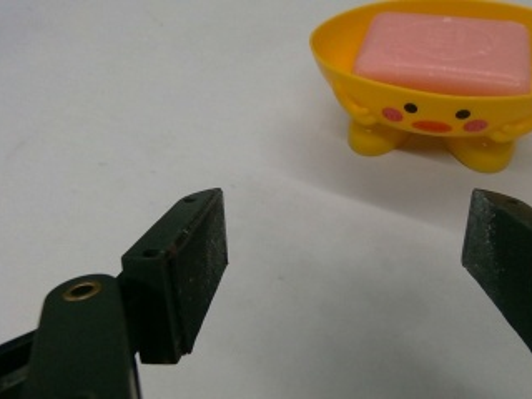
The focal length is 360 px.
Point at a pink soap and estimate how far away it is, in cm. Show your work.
Pixel: (441, 54)
Edge pixels: (361, 47), (530, 61)
Size in pixels = sqrt((530 - 361)**2 + (61 - 47)**2) = 170 px
True size ~ 7.3 cm
Distance from the camera = focal length * true size / size in pixels = 360 * 7.3 / 170 = 15.5 cm
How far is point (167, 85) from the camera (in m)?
0.26
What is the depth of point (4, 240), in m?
0.20
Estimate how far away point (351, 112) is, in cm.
17.2
